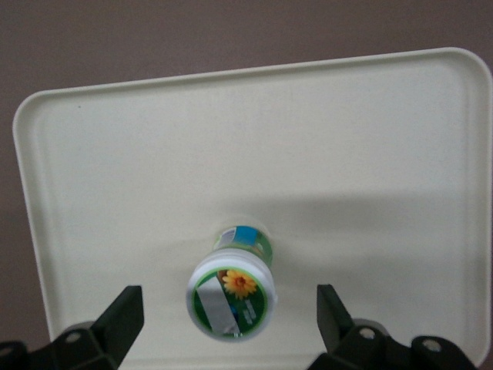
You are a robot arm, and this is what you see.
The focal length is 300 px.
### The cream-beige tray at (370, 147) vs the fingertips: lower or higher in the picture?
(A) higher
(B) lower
A

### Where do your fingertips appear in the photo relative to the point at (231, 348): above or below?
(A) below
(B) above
B

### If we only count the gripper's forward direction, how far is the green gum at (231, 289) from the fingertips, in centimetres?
2.0 centimetres

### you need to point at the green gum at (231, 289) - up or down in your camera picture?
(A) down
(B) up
A

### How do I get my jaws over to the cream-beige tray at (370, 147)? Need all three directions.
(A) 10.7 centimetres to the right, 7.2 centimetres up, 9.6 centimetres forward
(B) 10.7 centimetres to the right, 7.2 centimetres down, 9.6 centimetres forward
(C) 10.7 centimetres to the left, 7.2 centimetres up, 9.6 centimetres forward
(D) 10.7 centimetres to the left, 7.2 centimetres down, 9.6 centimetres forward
A

